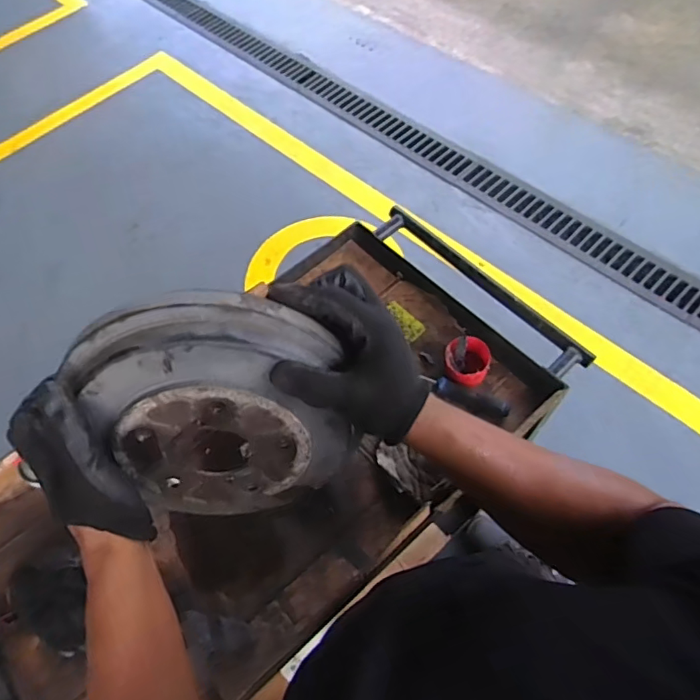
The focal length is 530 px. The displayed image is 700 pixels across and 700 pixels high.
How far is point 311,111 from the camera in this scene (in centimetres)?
236.0

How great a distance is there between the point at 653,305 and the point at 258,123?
1.732 m

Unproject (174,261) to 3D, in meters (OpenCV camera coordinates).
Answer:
(-0.667, -0.336, 1.993)

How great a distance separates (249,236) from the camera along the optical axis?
6.833 feet

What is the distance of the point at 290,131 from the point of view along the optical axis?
2333 mm

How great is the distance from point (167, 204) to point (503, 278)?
1332mm

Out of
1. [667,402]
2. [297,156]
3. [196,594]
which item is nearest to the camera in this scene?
[196,594]

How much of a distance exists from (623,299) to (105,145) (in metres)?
2.135

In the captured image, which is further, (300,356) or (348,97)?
(348,97)

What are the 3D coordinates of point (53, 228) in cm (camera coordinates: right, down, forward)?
(-109.7, -45.1, 194.3)

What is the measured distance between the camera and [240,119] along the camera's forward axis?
2.311 metres

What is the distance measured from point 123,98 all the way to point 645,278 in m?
2.302

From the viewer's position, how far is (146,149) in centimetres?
225.6

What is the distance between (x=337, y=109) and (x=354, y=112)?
7.7 centimetres

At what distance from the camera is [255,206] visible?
2.116 metres

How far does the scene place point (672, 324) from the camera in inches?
64.37

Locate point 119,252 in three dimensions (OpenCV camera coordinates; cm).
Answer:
(-85.8, -36.2, 195.4)

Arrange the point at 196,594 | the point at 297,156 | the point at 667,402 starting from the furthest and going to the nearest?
the point at 297,156 > the point at 667,402 > the point at 196,594

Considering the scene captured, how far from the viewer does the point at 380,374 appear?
39.9 centimetres

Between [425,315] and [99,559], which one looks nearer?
[99,559]

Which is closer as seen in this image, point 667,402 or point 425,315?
point 425,315

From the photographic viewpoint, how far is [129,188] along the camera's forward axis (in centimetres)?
213.9

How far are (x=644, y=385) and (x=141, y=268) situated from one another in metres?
1.754
